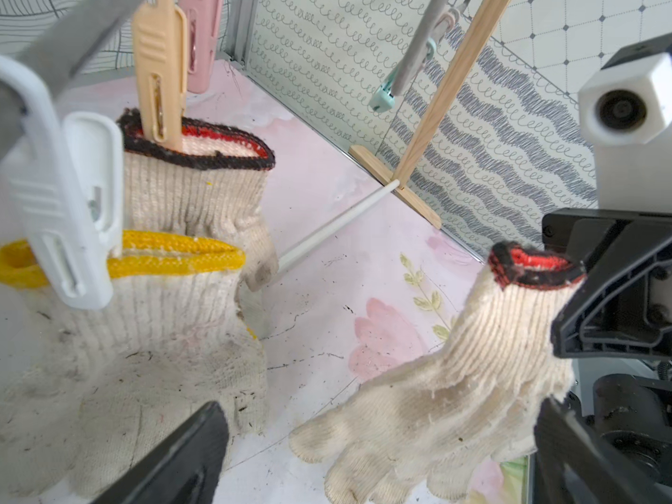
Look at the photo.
Is the yellow-cuffed glove near (128, 315) more than 20 centimetres from the gripper's fingertips in a straight line? Answer in JSON. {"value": false}
Should the red-cuffed glove near (198, 193) go down or up in the frame in order to reach the beige peg near (162, 59)? Answer in JSON. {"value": "up"}
In the picture, does the white peg near (64, 197) sit to the left or to the right of the jaws of the gripper? Answer in JSON. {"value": "left"}
What depth direction, closer to the camera or farther from it, takes the yellow-cuffed glove near (128, 315) to the white peg near (64, 197)? Answer in JSON. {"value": "closer"}
Does the red-cuffed glove near (198, 193) lie to the left of the claw here? Answer in JSON. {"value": true}
Going sideways, which direction moves the gripper away from the beige peg near (162, 59): right or left? Answer in JSON. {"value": "right"}
